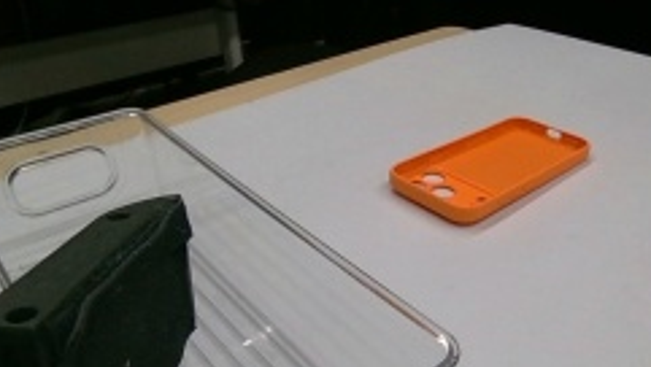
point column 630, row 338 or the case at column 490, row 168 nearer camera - point column 630, row 338
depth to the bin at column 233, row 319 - 11.7 inches
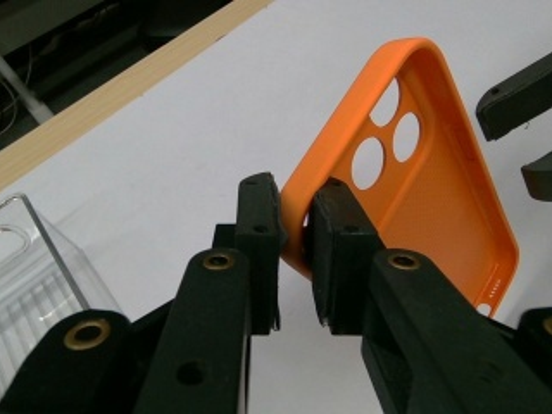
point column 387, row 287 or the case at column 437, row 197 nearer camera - point column 387, row 287
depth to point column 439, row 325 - 2.1 inches
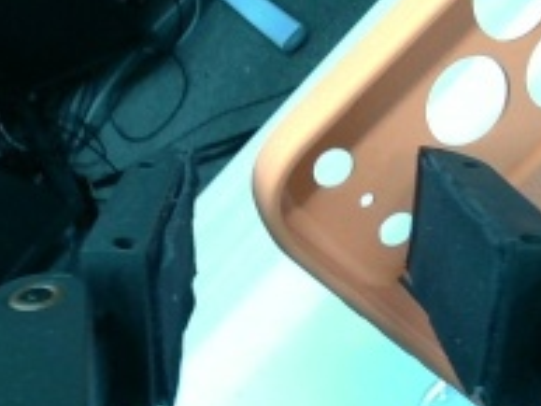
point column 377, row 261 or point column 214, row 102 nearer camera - point column 377, row 261
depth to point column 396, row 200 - 4.5 inches
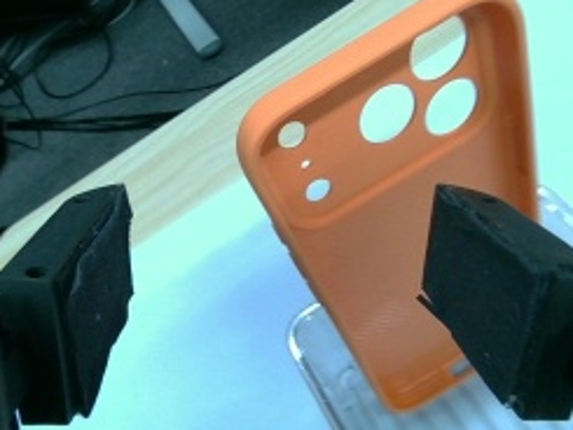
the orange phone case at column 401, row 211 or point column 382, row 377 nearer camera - the orange phone case at column 401, row 211
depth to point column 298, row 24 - 51.2 inches
